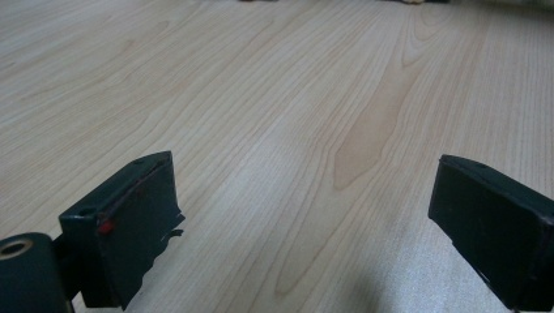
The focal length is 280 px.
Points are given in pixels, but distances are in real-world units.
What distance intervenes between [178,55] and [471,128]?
22.1 centimetres

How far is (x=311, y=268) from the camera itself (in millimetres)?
121

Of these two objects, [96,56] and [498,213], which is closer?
[498,213]

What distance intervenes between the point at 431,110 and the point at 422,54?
7.0 centimetres

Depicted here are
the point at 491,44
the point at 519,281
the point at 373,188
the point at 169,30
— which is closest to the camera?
the point at 519,281

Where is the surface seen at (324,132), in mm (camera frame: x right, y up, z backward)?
(29, 15, -173)

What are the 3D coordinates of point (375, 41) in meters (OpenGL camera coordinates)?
(0.084, 0.099, -0.241)

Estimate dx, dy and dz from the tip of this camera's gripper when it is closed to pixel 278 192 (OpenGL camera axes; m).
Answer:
(-0.009, -0.011, -0.032)

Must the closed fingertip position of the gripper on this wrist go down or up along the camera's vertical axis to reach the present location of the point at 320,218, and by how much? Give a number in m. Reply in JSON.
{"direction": "down", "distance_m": 0.022}

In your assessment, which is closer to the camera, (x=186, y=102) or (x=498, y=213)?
(x=498, y=213)

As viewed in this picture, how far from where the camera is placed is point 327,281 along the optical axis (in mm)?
117

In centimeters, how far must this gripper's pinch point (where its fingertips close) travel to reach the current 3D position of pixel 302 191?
3.4

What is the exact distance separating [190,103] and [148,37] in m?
0.11

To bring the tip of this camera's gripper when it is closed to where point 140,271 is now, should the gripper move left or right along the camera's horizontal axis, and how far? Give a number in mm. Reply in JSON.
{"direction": "left", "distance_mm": 44}

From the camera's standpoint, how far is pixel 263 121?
181 mm

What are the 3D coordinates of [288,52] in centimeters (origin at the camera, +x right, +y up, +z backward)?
(0.9, 8.6, -23.3)

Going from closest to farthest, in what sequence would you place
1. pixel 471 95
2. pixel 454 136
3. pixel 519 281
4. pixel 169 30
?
1. pixel 519 281
2. pixel 454 136
3. pixel 471 95
4. pixel 169 30

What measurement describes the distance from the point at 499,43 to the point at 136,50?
0.31 metres

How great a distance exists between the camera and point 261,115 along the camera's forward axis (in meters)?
0.18

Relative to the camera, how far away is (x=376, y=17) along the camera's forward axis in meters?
0.27

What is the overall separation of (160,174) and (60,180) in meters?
0.12

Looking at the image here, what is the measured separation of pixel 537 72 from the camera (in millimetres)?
205

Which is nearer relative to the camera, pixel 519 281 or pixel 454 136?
pixel 519 281

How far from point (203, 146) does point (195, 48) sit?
117 millimetres

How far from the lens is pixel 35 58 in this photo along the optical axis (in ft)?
0.79

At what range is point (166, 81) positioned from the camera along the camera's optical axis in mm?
213

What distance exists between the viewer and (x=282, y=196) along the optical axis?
0.14 metres
